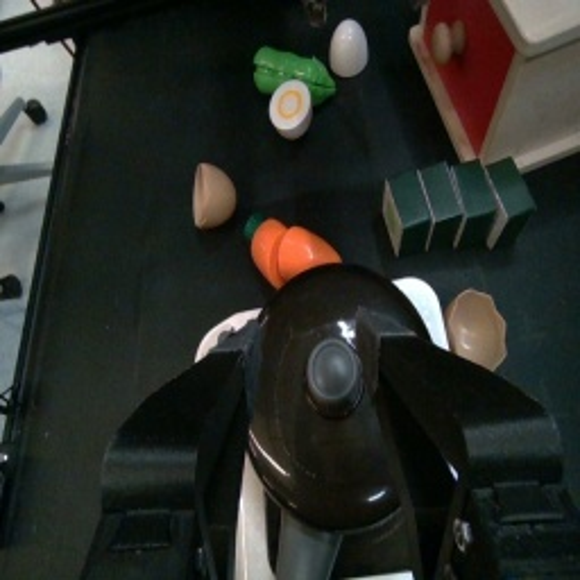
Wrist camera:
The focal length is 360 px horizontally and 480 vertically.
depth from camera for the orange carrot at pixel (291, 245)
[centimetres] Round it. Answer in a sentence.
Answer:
Along the camera's viewing axis, the orange carrot at pixel (291, 245) is 27 cm out.
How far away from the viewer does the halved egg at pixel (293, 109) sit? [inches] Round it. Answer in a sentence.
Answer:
The range from the camera to the halved egg at pixel (293, 109) is 13 in.
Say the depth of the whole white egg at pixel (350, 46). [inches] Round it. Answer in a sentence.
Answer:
The z-distance from the camera to the whole white egg at pixel (350, 46) is 14 in.
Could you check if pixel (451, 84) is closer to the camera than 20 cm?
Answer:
no
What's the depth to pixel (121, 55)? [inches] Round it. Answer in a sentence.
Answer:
From the viewpoint of this photo, pixel (121, 55) is 17 in away.
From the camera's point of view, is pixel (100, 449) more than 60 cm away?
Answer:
no
